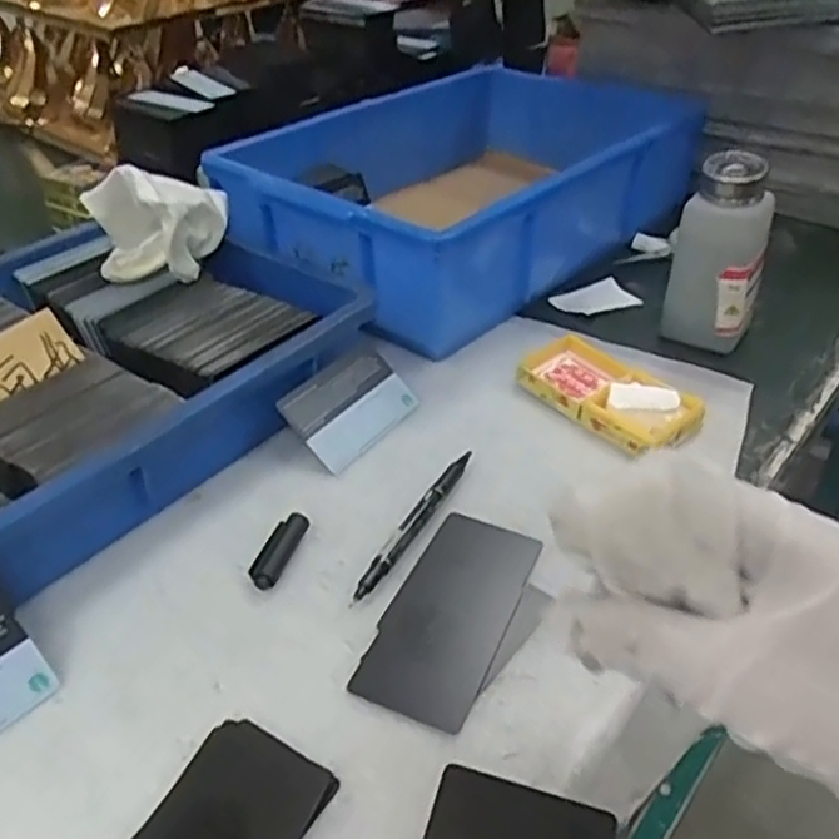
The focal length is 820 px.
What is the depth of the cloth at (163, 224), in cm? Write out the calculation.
Edge pixels: (80, 201), (227, 201)
Real size: about 9.8 cm
Size in pixels = 227 - 80 = 147 px
Depth = focal length * real size / size in pixels = 820 * 9.8 / 147 = 54.7 cm
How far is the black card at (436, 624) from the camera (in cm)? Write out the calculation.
Edge pixels: (516, 533), (398, 713)
Real size: about 10.4 cm
Size in pixels = sqrt((516 - 398)^2 + (713 - 533)^2) = 215 px
Depth = focal length * real size / size in pixels = 820 * 10.4 / 215 = 39.7 cm
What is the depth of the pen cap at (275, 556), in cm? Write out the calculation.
Edge pixels: (302, 514), (256, 587)
Real size: about 4.5 cm
Size in pixels = sqrt((302 - 256)^2 + (587 - 514)^2) = 86 px
Depth = focal length * real size / size in pixels = 820 * 4.5 / 86 = 42.9 cm
